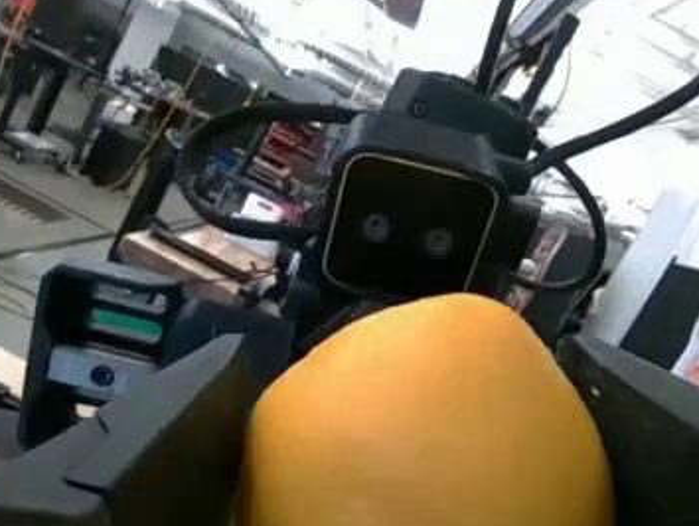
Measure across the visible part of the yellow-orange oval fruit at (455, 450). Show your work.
Real size ≈ 4.8 cm
Edges: (247, 450), (601, 450)
Size in the image = 601 - 247 = 354 px
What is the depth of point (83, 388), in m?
0.169
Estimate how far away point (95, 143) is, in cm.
520.3
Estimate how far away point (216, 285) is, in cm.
163.0
